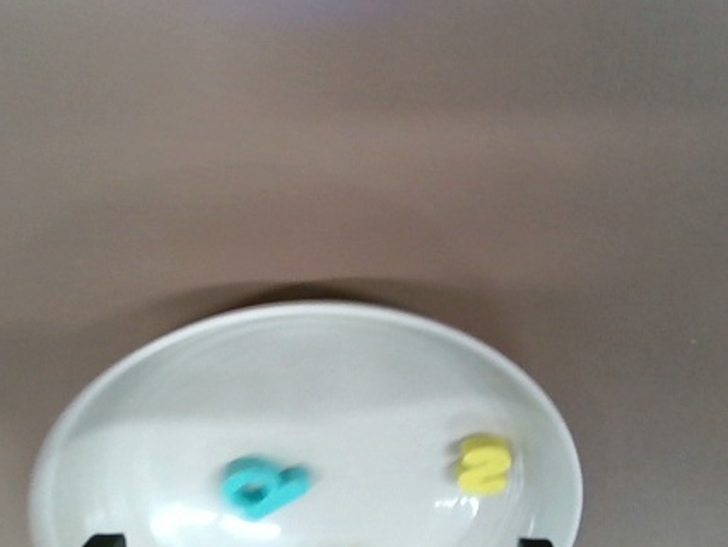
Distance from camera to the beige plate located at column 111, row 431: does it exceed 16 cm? Yes
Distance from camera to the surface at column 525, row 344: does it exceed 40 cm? No
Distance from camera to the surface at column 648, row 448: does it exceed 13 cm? Yes
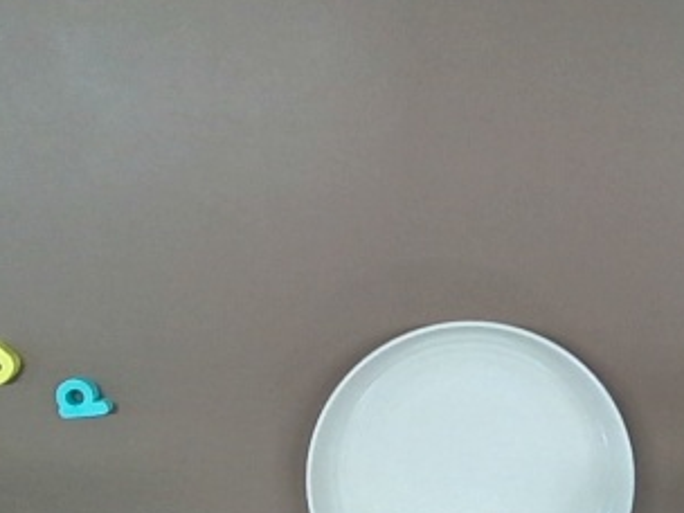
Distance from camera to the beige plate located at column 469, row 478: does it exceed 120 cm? No
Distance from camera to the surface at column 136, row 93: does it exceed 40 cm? Yes
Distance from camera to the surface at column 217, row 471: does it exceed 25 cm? Yes
